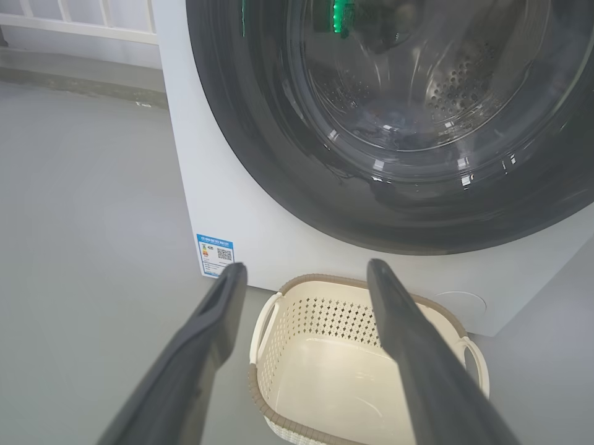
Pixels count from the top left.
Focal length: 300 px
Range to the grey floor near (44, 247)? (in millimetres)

The grey floor near (44, 247) sits about 635 millimetres away.

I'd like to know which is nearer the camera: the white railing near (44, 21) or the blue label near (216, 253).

The blue label is nearer.

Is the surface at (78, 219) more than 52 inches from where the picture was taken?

no

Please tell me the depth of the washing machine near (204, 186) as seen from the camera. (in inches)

Estimated at 17 inches.

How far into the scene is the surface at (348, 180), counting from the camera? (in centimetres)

36 centimetres.

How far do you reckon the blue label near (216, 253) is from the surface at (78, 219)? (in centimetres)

About 39 centimetres, straight-line.

